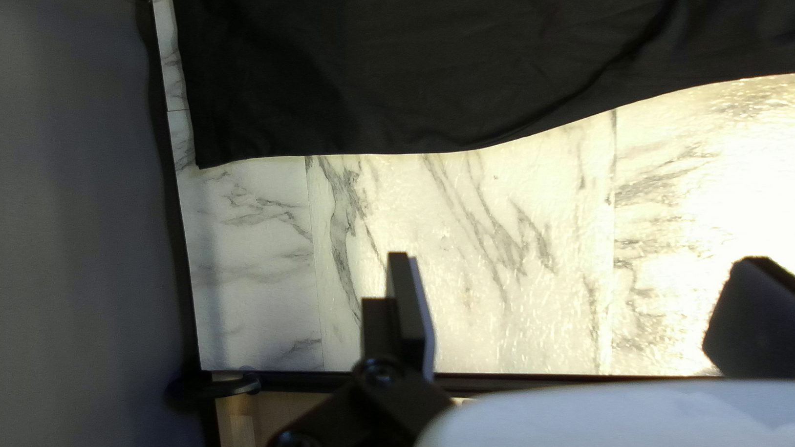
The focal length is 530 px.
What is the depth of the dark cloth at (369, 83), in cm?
51.5
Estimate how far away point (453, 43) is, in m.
0.511
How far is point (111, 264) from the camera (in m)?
0.541
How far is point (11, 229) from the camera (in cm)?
43.1
